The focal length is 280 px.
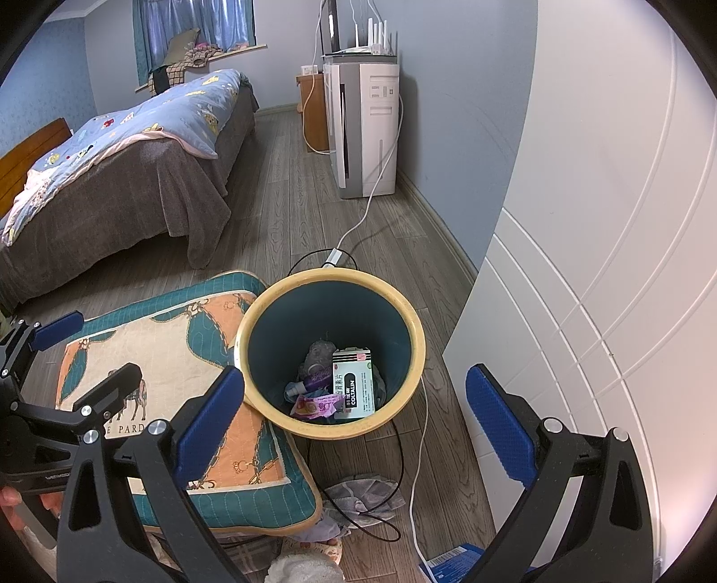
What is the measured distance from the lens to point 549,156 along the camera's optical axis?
0.679 feet

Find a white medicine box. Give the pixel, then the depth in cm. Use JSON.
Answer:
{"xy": [353, 390], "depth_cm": 45.7}

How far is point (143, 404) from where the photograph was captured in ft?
1.049

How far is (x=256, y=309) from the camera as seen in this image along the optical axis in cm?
38.9

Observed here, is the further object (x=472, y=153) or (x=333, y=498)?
(x=472, y=153)

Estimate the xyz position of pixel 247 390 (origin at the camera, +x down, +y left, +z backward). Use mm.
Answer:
(119, 132, -307)

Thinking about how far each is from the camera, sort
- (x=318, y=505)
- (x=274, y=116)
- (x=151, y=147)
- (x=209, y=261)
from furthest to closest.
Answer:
(x=274, y=116)
(x=209, y=261)
(x=151, y=147)
(x=318, y=505)

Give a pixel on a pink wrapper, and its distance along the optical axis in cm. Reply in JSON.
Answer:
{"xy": [316, 406], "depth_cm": 44.0}

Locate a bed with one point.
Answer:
[112,179]

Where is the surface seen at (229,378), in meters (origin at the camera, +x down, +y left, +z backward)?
(0.032, 0.047, -0.093)

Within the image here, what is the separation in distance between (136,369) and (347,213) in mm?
987

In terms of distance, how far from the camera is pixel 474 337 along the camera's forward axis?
1.466 feet

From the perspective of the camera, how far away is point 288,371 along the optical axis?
0.508 m

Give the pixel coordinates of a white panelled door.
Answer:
(604, 268)

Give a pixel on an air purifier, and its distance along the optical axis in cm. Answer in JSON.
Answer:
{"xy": [368, 130], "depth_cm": 89.4}

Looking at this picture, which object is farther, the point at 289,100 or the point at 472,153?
the point at 289,100

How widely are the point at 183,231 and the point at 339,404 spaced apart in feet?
2.396

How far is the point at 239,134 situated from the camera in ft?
4.588

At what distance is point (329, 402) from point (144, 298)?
803mm

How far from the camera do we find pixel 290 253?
888mm

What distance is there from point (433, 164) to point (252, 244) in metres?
0.684

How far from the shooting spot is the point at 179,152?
2.121 ft
